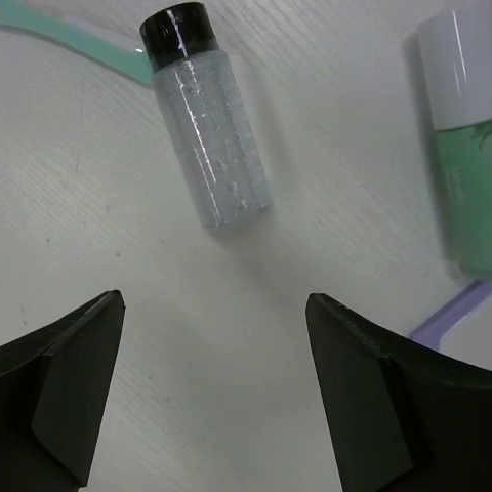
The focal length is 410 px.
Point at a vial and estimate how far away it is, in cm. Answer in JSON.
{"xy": [199, 97], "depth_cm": 16.5}
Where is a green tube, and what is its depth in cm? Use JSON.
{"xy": [481, 154], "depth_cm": 16.2}
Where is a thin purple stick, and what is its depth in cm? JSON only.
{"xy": [438, 325], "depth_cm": 21.0}
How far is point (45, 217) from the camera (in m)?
0.216
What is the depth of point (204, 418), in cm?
24.3
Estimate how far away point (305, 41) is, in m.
0.182
